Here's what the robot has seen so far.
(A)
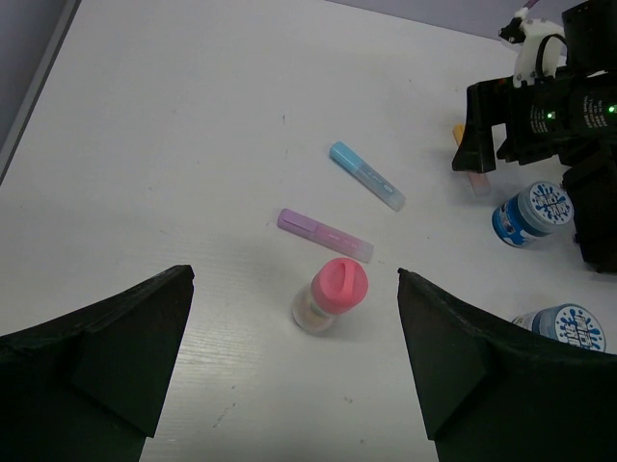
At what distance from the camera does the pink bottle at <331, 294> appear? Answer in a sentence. From the viewpoint of this photo, the pink bottle at <331, 294> is 29.8 cm away.
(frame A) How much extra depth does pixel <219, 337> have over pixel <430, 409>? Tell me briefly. Relative to pixel <430, 409>, pixel <219, 337> is further back by 27.8 cm.
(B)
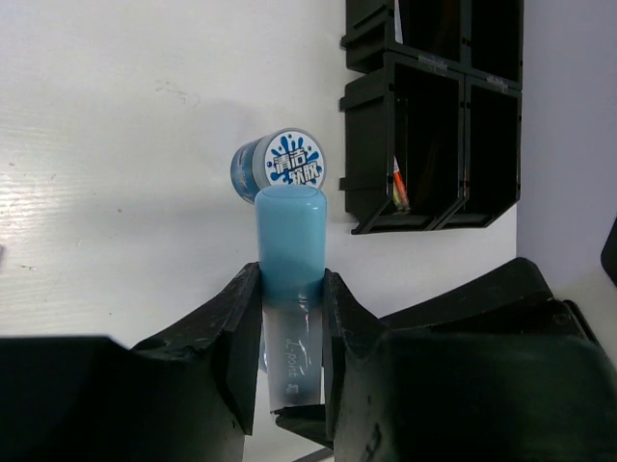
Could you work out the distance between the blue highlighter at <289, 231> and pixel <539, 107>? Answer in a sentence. The actual distance between the blue highlighter at <289, 231> and pixel <539, 107> is close to 66.9 cm.
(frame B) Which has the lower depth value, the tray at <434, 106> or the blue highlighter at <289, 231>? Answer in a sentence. Comparing the tray at <434, 106> and the blue highlighter at <289, 231>, the smaller distance from the camera belongs to the blue highlighter.
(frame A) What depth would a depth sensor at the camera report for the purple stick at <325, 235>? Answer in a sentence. The z-distance from the camera to the purple stick at <325, 235> is 44.1 cm.
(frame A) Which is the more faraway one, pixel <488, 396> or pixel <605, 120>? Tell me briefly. For pixel <488, 396> versus pixel <605, 120>, the deeper object is pixel <605, 120>.
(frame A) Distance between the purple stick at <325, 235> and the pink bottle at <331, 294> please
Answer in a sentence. The estimated distance from the pink bottle at <331, 294> to the purple stick at <325, 235> is 15.0 cm.
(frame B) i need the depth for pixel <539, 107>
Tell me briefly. The distance from the camera to pixel <539, 107> is 62.7 cm.
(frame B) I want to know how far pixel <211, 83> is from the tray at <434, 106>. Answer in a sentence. The real-world distance between pixel <211, 83> and the tray at <434, 106> is approximately 25.7 cm.
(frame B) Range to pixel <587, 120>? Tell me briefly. The distance from the camera to pixel <587, 120> is 57.2 cm.
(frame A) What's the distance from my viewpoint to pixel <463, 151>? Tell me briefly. Measured from the camera, pixel <463, 151> is 47.3 cm away.
